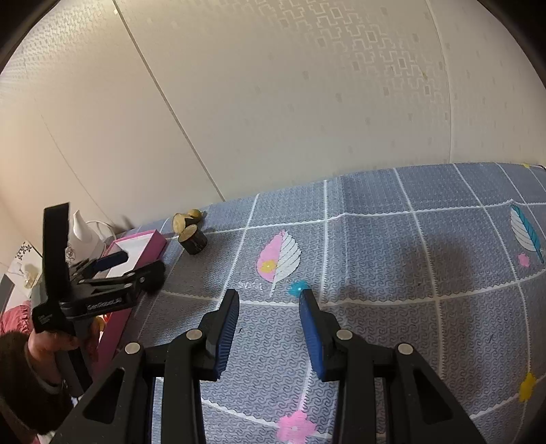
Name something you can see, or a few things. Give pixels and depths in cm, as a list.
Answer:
- box (137, 246): 37.2 cm
- blue-grey patterned mat (392, 256): 17.2 cm

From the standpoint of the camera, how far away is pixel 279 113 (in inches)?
9.42

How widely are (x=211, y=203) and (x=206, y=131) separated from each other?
14.1cm

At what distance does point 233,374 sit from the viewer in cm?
15.1

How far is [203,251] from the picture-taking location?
0.281 metres

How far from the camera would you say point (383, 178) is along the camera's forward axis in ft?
0.813

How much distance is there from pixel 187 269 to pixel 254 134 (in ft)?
0.680

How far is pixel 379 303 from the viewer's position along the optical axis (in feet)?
0.489

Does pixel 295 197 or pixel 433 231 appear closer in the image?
pixel 433 231

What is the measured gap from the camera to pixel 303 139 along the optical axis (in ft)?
0.856

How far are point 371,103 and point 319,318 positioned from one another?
0.257 metres

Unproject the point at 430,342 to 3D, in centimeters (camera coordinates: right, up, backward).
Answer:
(12.0, -7.8, -10.7)

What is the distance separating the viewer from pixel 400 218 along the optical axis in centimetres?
19.6

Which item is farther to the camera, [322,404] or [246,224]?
[246,224]

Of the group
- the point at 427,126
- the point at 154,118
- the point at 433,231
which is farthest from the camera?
the point at 154,118

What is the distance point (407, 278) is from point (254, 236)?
182 mm

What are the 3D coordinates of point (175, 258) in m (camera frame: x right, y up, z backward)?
(-0.140, -0.031, -0.294)

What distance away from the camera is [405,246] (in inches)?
6.81
